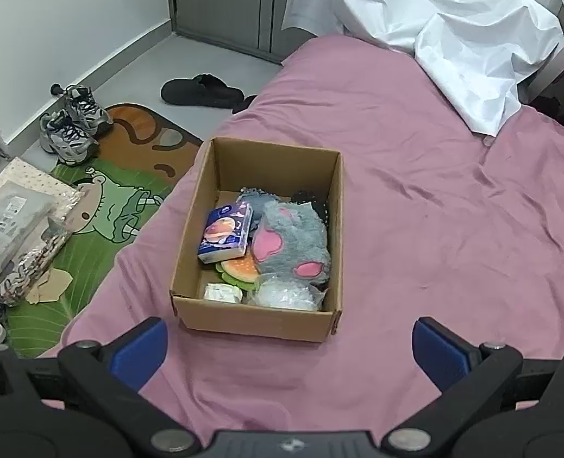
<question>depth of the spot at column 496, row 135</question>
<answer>59.9 cm, roughly.</answer>
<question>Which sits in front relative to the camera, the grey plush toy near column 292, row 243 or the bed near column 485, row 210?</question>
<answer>The nearer one is the grey plush toy.</answer>
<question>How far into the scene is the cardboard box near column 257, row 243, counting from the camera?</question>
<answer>The depth is 41.7 cm.</answer>
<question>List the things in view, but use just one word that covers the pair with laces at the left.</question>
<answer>Shoes</answer>
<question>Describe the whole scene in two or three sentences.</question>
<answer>An open cardboard box holding a grey and pink plush item and several other small things sits on a wrinkled pink sheet. Shoes, a dark pair of slippers and a green patterned mat are on the floor to the left. Black gripper parts with blue pads show along the bottom of the view.</answer>
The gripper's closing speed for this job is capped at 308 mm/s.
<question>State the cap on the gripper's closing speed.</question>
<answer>308 mm/s</answer>
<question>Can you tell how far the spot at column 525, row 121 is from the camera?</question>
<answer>I'd estimate 63.3 cm.</answer>
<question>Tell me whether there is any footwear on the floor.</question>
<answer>Yes, there is footwear on the floor.</answer>
